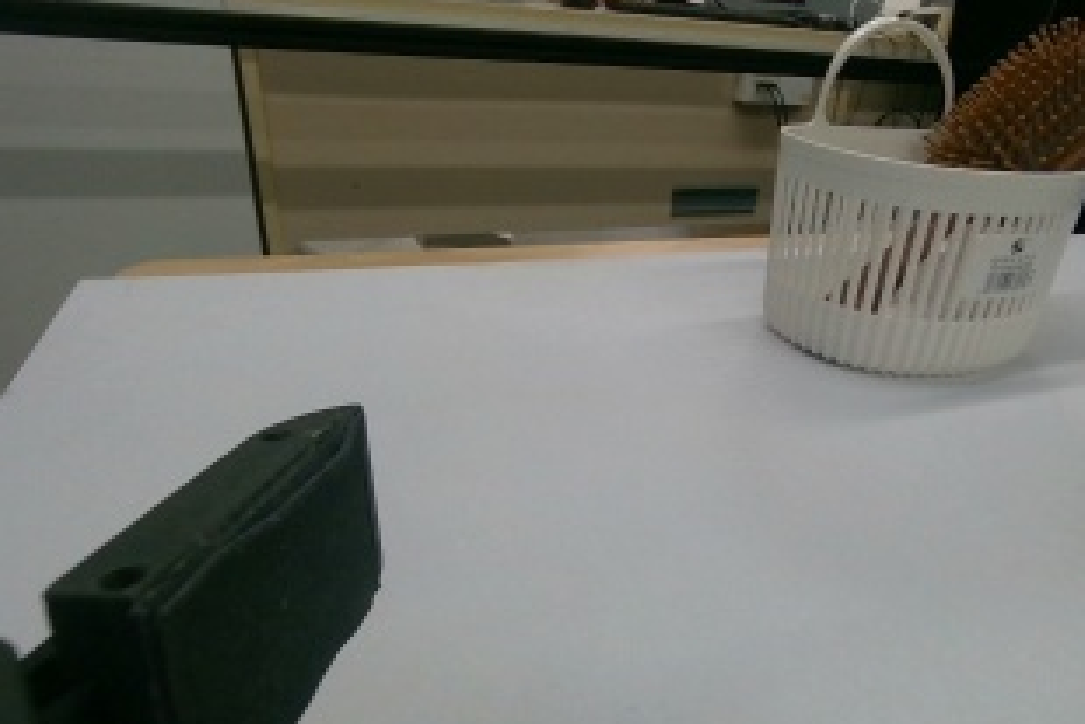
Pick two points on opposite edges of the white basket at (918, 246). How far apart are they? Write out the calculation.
Physical size ≈ 14.0 cm
Edge pixels: (783, 156), (1057, 263)
Size in pixels = √((1057 - 783)² + (263 - 156)²) = 294 px
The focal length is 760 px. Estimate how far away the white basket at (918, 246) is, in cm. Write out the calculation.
Depth = focal length × physical size / size in pixels = 760 × 14.0 / 294 = 36.2 cm
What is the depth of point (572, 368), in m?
0.350
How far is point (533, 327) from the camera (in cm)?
38.6
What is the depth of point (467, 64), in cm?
133.8
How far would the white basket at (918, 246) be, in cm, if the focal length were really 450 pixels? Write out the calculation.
Depth = focal length × physical size / size in pixels = 450 × 14.0 / 294 = 21.4 cm
